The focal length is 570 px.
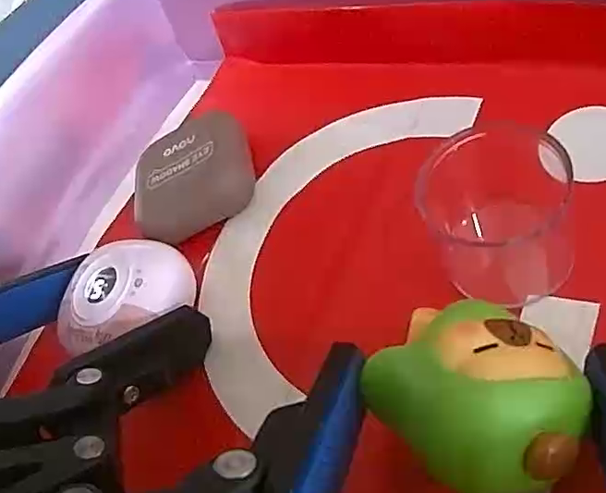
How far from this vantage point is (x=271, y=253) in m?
0.191

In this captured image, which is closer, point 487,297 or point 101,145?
point 487,297

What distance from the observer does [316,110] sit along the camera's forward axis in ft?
0.732

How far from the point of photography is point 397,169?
18.9 cm

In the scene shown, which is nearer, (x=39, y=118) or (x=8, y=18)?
(x=39, y=118)

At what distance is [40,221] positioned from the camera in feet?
0.781

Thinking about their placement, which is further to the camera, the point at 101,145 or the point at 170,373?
the point at 101,145

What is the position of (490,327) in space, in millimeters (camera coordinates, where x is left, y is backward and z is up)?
(-35, -102, -16)

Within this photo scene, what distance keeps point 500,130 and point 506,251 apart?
0.043 m

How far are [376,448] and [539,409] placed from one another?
0.189 ft

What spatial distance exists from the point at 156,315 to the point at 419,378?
95mm

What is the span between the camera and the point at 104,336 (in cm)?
16.8

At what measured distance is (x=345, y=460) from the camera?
10.2 centimetres

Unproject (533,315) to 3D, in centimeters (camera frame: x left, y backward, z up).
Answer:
(-6.0, -14.1, -1.9)

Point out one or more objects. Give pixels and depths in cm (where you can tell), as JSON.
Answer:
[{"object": "green avocado-shaped toy", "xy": [486, 405], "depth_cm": 9.3}, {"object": "clear plastic cup", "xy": [497, 220]}]

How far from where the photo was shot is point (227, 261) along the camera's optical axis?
0.197m

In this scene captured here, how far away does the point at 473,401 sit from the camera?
0.094 metres

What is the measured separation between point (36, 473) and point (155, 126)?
0.651 ft
